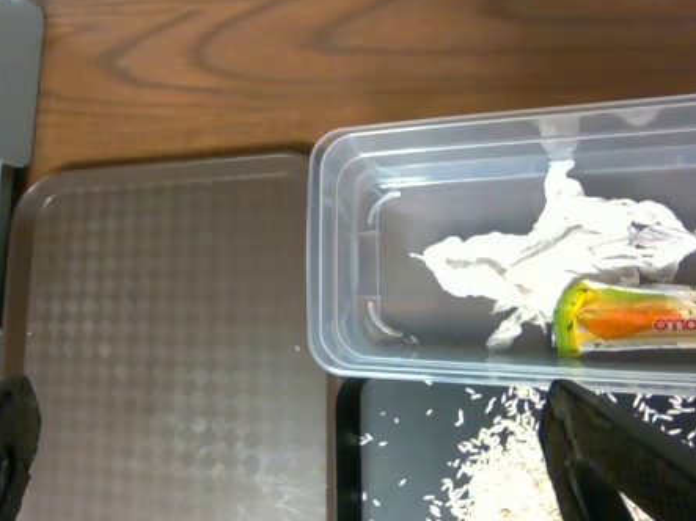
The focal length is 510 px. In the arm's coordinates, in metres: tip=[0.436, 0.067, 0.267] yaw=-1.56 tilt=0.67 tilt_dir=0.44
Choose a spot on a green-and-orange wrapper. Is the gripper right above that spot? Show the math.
Green-and-orange wrapper: pixel (613, 317)
Where the gripper would land: (392, 360)
Error right in the picture ≈ 0.117 m
Error up in the picture ≈ 0.022 m
Picture right, in the arm's axes = (cos(yaw), sin(yaw)) = (cos(-1.56), sin(-1.56)) = (0.011, -1.000)
Picture up, in the arm's axes = (-sin(yaw), cos(yaw)) = (1.000, 0.011)
Move = error right × picture right + error up × picture up = 0.117 × (0.011, -1.000) + 0.022 × (1.000, 0.011) = (0.023, -0.117) m
Goal = tip + move = (0.436, 0.067) + (0.023, -0.117) = (0.459, -0.050) m
Distance to move = √(0.023² + (-0.117)²) = 0.119 m
Lined up (within 0.02 m)? 0.119 ≥ 0.02, so no
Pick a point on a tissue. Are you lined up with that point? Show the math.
Tissue: pixel (610, 240)
Where the gripper would land: (392, 360)
Error right in the picture ≈ 0.121 m
Error up in the picture ≈ 0.067 m
Picture right, in the arm's axes = (cos(yaw), sin(yaw)) = (cos(-1.56), sin(-1.56)) = (0.011, -1.000)
Picture up, in the arm's axes = (-sin(yaw), cos(yaw)) = (1.000, 0.011)
Move = error right × picture right + error up × picture up = 0.121 × (0.011, -1.000) + 0.067 × (1.000, 0.011) = (0.068, -0.120) m
Goal = tip + move = (0.436, 0.067) + (0.068, -0.120) = (0.504, -0.053) m
Distance to move = √(0.068² + (-0.120)²) = 0.138 m
Lined up (within 0.02 m)? 0.138 ≥ 0.02, so no
